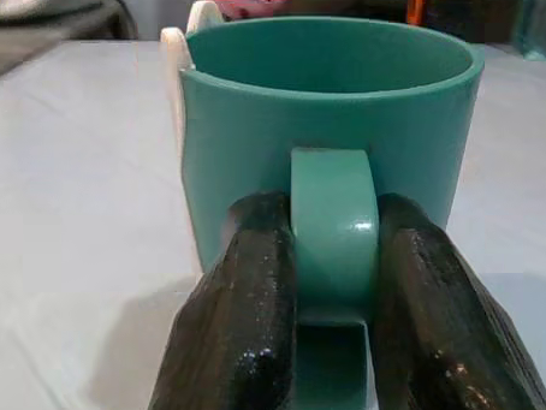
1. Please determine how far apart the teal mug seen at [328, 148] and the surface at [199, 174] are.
1.6 in
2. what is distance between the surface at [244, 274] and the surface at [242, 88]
1.7 in
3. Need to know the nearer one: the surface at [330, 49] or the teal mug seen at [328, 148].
the teal mug seen at [328, 148]
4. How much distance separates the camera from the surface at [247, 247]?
2.8 in
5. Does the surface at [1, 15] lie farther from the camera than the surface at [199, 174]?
yep
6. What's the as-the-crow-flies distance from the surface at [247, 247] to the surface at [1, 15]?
31.0 in
